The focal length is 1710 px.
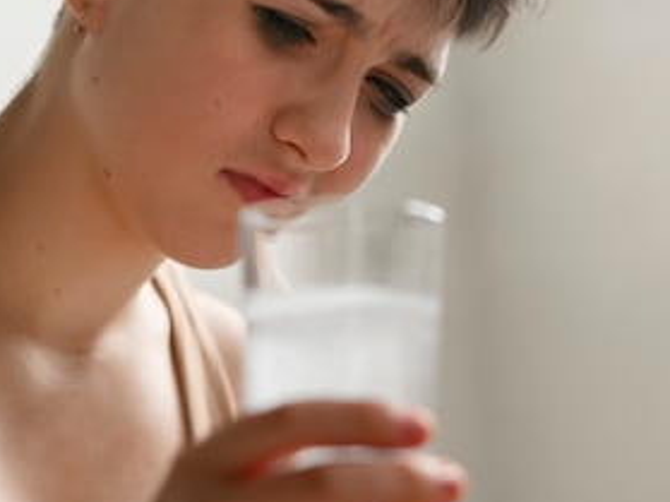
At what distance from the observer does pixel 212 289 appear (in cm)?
246

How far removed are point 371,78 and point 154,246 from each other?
0.78 feet

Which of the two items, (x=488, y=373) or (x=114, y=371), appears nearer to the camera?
(x=114, y=371)

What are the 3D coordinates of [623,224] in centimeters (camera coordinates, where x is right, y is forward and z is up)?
(50, 299, 5)

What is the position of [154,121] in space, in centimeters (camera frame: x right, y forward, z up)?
(-13, 121, 9)

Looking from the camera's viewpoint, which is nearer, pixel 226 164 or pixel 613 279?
pixel 226 164

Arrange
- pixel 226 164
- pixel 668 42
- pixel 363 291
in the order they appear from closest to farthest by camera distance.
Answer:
1. pixel 363 291
2. pixel 226 164
3. pixel 668 42

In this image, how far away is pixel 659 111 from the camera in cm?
293

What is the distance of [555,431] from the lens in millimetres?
3078

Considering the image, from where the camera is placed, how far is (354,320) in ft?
2.27

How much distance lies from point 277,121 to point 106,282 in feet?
0.88

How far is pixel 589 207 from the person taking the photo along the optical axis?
3047 mm

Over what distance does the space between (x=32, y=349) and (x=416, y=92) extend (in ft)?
1.18

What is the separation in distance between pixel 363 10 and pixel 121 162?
216 millimetres

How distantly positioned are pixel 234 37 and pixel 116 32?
115mm

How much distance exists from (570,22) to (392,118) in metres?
1.85

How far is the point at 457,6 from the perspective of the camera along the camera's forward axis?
1242 millimetres

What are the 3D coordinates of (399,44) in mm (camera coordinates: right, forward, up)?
(46, 1206, 146)

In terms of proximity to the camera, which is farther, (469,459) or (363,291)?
(469,459)

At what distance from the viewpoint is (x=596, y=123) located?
3.04 metres

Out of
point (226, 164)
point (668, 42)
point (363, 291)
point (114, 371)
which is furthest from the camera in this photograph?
point (668, 42)

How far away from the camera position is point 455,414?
10.1ft

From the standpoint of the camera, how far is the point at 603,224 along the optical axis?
302 cm
